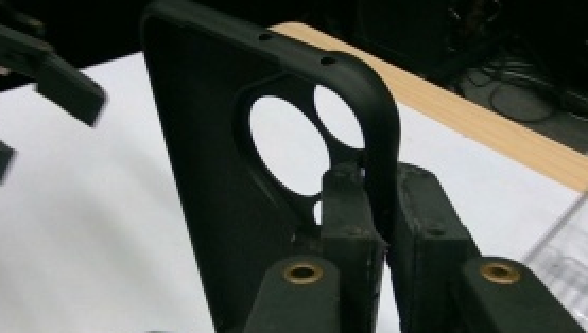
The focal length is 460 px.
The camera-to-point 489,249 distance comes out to 35.4 cm.
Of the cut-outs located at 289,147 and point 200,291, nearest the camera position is point 200,291.
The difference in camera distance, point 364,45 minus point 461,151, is 134.2 cm.
